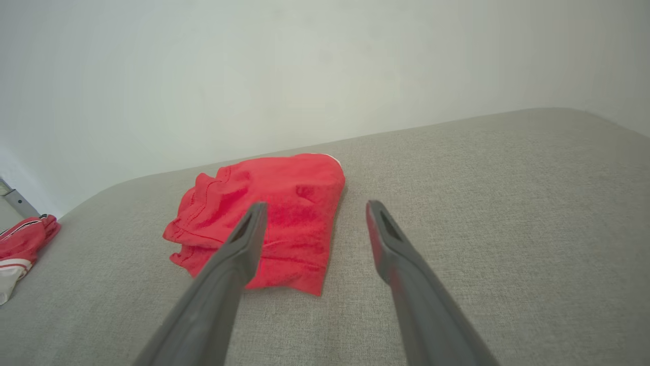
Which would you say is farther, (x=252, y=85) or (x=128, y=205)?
(x=252, y=85)

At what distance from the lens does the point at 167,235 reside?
0.231 m

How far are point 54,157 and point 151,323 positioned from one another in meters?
1.019

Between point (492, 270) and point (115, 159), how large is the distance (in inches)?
40.23

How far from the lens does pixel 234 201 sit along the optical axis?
24.7 cm

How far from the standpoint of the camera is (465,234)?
0.703 ft

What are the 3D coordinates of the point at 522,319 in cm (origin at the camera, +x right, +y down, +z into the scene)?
(12.7, 7.5, 15.4)

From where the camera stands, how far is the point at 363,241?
0.771ft

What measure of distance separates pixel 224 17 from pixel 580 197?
2.211ft

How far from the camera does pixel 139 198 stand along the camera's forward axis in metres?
0.464

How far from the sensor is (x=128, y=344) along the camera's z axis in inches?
8.55

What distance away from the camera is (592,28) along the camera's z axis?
16.98 inches

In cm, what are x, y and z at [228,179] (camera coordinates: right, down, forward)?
(-11.3, -2.7, 29.1)

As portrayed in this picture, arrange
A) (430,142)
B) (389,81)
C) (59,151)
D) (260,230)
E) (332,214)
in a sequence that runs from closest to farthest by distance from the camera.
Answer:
(260,230)
(332,214)
(430,142)
(389,81)
(59,151)

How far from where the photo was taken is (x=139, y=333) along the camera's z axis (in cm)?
22.3

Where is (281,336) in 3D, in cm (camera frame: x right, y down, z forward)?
(-3.3, 10.1, 18.7)

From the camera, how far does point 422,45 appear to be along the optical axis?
0.500m

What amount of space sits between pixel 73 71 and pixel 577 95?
4.048 feet

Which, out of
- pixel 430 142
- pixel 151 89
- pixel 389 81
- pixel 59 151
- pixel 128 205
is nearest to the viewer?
pixel 430 142

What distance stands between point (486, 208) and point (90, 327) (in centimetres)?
40.9

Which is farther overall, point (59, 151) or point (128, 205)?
point (59, 151)

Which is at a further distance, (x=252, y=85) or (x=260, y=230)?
(x=252, y=85)

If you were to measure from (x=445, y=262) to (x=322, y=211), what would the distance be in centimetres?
11.2
